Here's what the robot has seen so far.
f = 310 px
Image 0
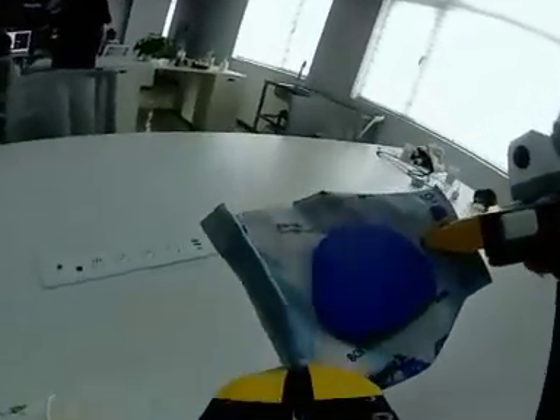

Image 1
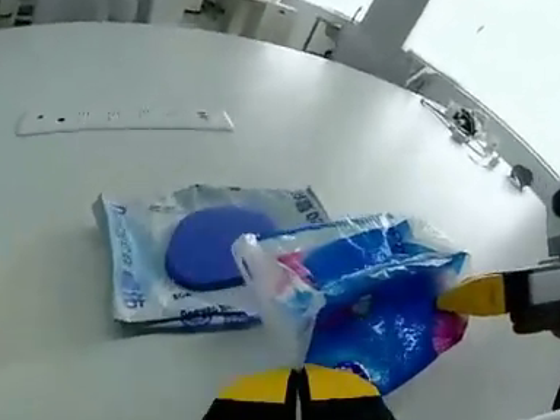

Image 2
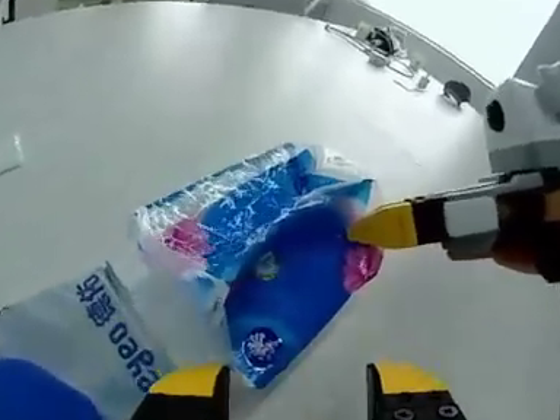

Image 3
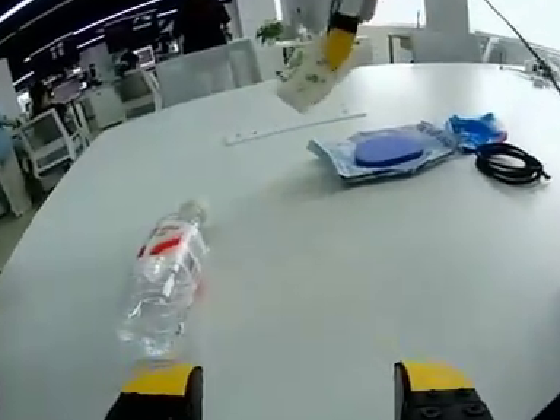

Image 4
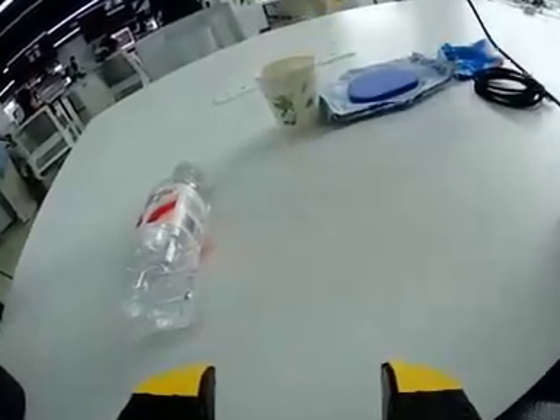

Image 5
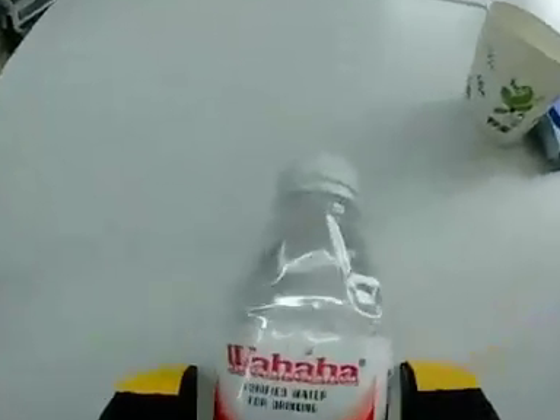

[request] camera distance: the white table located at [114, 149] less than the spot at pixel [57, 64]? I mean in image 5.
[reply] Yes
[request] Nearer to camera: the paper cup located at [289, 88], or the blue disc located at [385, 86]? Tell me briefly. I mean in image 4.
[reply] It's the paper cup.
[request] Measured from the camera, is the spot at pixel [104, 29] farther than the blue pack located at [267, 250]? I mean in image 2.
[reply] Yes
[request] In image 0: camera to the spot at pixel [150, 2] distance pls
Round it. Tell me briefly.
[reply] Roughly 424 cm.
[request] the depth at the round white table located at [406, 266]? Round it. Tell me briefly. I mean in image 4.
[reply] 20 cm, roughly.
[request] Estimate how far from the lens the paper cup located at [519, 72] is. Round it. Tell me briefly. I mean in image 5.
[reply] 11 cm from the camera.
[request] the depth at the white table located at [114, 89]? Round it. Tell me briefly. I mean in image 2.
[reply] 31 cm, roughly.
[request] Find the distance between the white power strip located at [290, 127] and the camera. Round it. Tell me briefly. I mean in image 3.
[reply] Roughly 59 cm.
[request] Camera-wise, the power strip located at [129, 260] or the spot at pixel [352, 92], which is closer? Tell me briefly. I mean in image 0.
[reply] That would be the power strip located at [129, 260].
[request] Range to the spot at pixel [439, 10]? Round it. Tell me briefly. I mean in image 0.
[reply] The camera is 189 cm from the spot at pixel [439, 10].
